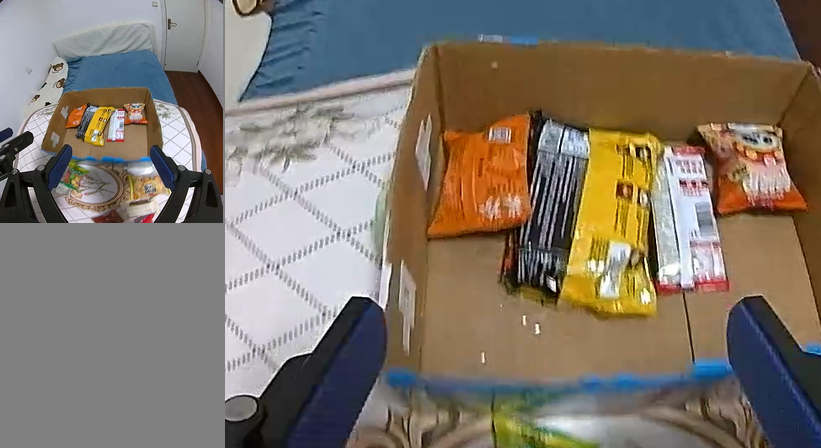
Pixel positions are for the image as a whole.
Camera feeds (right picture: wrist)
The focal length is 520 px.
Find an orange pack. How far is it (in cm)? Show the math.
Location: (484, 179)
Edges: (442, 176), (527, 176)
Apparent size = 527 − 442 = 85 px
True size ≈ 6.3 cm
Distance = focal length × true size / apparent size = 520 × 6.3 / 85 = 38.5 cm
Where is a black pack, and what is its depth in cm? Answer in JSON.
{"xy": [551, 213], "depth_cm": 36.9}
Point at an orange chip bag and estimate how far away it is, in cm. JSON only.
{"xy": [753, 169], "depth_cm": 39.9}
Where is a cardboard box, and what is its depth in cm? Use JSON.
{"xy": [459, 332], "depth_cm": 34.0}
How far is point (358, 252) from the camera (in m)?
0.36
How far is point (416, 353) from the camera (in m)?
0.31
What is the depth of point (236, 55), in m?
0.90
